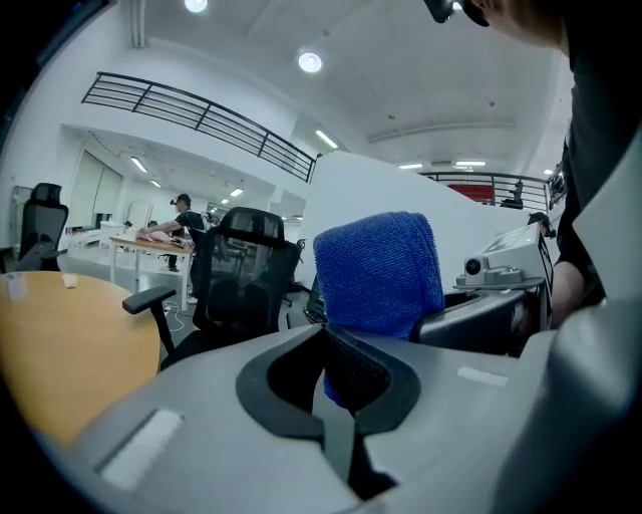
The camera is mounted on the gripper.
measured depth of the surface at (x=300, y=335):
9 cm
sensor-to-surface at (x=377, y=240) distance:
9 cm
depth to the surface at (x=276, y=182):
345 cm
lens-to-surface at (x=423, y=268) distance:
8 cm
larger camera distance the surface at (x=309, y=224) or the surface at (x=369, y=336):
the surface at (x=309, y=224)
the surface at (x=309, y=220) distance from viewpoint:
377 cm
